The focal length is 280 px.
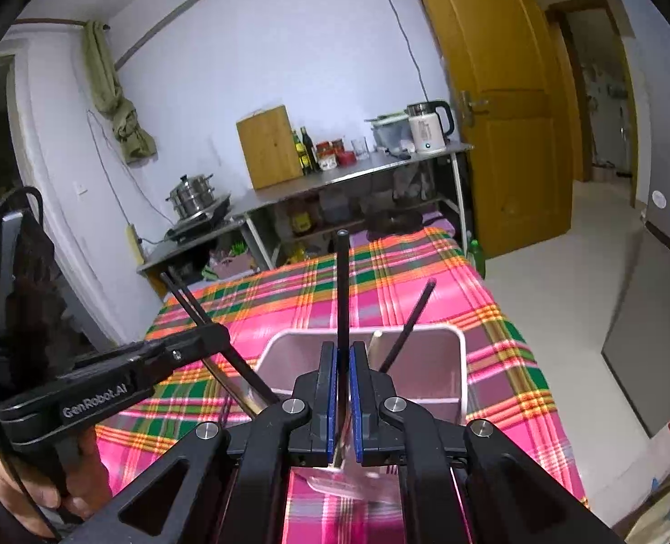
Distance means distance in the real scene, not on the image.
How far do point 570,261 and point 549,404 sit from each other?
62.26 inches

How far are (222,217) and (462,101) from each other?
1329mm

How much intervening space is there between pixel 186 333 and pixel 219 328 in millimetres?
22

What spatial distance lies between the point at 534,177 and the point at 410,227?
85.1cm

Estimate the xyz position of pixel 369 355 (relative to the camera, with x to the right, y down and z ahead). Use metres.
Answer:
(0.026, 0.062, 0.201)

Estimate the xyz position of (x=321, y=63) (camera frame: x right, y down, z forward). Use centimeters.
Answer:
(-7.9, -116.5, 123.8)

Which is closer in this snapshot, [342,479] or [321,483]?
[342,479]

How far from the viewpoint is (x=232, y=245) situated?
133.4 cm

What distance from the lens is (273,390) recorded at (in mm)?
198

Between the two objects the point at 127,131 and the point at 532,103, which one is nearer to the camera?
the point at 532,103

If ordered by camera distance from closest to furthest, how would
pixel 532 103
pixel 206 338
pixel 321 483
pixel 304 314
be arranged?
pixel 206 338 < pixel 321 483 < pixel 304 314 < pixel 532 103

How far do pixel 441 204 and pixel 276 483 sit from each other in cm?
162.6

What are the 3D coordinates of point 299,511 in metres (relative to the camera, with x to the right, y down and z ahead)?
(-0.035, 0.232, 0.195)

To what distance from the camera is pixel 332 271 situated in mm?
556

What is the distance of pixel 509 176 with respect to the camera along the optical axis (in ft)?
4.035

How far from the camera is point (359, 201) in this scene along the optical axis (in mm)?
1553

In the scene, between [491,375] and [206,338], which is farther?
[491,375]

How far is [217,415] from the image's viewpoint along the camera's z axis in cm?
32.8

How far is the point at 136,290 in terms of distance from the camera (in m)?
1.243

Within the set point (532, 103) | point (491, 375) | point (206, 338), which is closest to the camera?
point (206, 338)

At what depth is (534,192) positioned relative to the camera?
1.282 metres

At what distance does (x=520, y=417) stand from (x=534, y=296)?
1.265m

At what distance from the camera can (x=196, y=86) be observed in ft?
4.066
